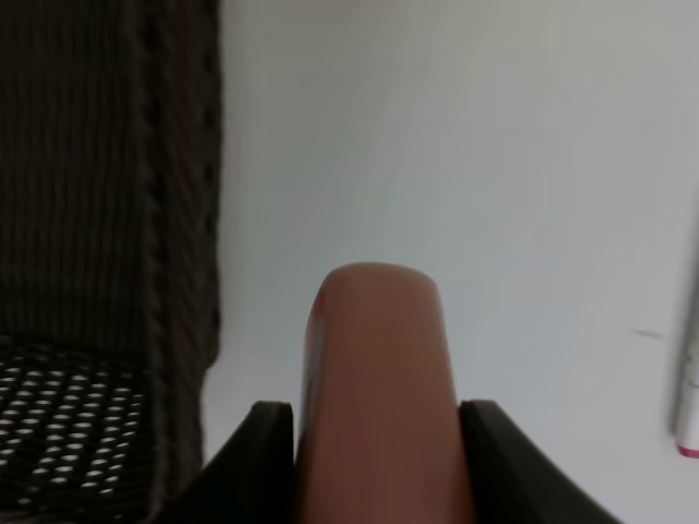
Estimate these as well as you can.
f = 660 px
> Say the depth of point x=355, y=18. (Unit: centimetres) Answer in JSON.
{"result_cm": 24.4}
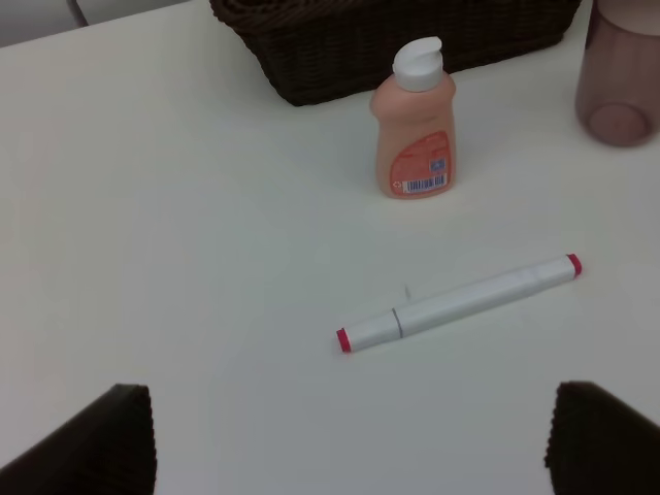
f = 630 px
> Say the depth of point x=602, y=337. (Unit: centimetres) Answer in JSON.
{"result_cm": 37.1}
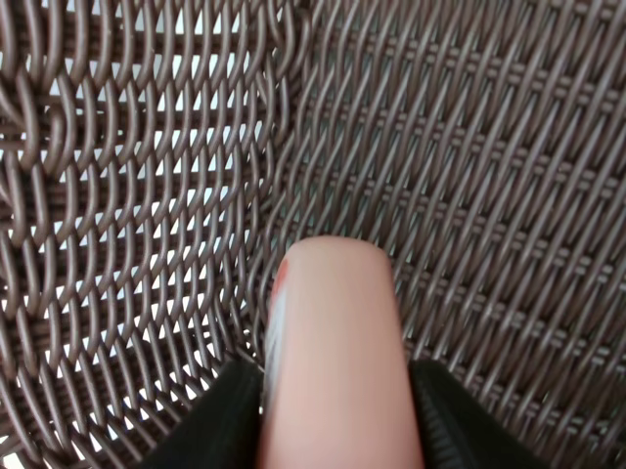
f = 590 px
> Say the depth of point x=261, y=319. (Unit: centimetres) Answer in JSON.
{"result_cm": 21.6}
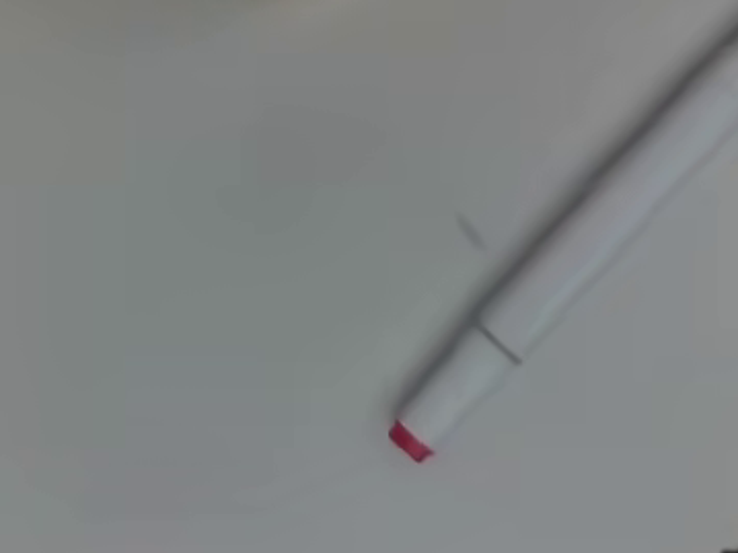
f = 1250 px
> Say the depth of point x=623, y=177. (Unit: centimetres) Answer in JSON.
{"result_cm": 31.1}
